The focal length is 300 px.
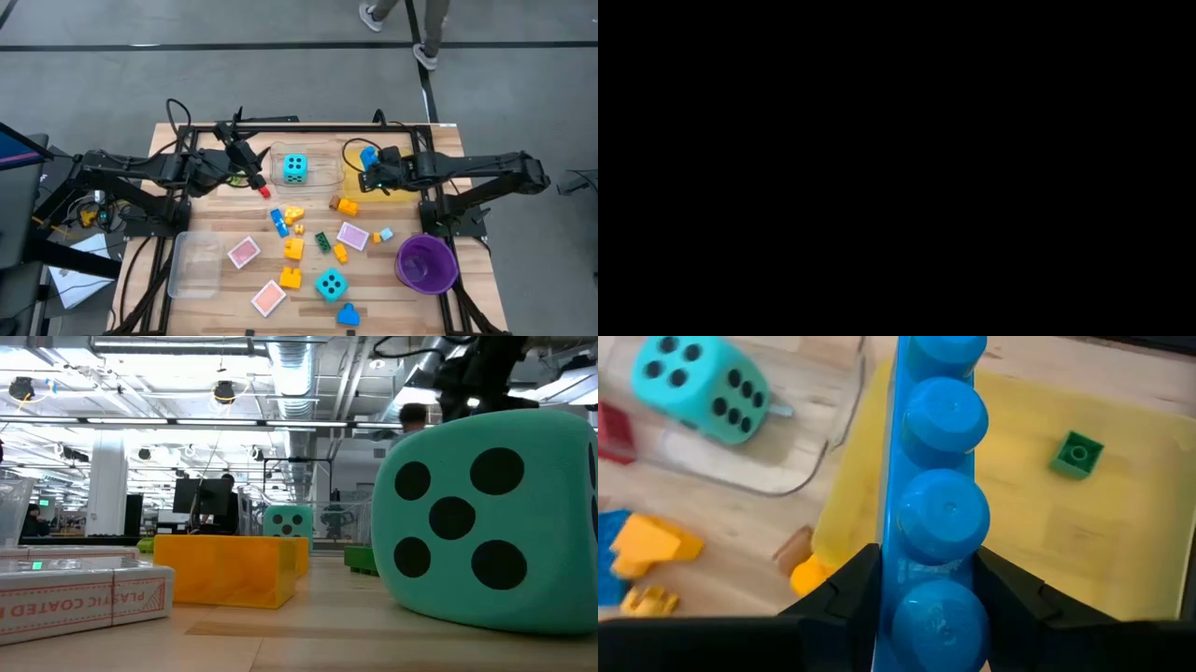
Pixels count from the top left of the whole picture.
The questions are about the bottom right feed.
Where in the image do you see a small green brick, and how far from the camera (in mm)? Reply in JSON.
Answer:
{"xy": [1077, 455], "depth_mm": 271}

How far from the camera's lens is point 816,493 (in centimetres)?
30.9

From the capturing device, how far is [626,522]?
313 mm

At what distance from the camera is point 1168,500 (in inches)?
10.52

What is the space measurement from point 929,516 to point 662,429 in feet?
1.294

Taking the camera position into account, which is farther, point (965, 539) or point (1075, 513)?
point (1075, 513)

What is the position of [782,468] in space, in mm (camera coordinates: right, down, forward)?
(-119, -39, 318)

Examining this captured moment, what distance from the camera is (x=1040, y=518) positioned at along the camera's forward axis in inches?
10.99

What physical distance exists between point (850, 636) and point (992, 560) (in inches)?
1.95

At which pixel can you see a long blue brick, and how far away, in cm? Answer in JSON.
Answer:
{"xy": [939, 457], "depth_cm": 9.3}

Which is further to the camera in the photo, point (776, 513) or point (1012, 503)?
point (776, 513)

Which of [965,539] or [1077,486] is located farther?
[1077,486]

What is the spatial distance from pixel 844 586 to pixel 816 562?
0.178 m

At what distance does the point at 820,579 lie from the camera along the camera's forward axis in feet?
0.782

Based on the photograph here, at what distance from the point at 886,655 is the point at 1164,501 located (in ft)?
1.004

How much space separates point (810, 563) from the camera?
244 millimetres

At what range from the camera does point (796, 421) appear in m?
0.327

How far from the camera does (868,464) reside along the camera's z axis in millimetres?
302

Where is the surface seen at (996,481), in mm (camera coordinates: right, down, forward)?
(95, -23, 291)
